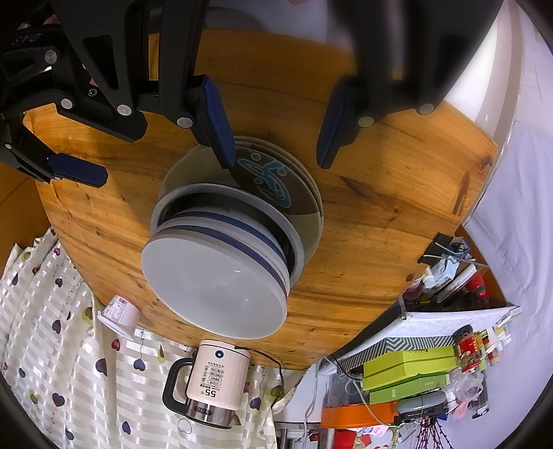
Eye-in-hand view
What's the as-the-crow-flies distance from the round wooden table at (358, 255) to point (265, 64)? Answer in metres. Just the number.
0.213
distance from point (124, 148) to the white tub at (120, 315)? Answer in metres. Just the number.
0.435
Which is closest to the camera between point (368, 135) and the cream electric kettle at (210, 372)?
point (368, 135)
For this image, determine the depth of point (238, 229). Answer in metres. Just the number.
0.120
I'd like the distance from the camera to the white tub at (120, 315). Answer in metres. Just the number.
0.376
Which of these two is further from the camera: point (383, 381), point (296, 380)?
point (296, 380)
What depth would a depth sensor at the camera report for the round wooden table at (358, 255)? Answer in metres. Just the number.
0.229
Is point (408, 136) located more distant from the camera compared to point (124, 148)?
No
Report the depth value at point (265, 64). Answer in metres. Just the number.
0.129
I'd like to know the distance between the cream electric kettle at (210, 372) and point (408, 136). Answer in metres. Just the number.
0.573
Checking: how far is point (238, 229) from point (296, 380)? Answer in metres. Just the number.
0.639
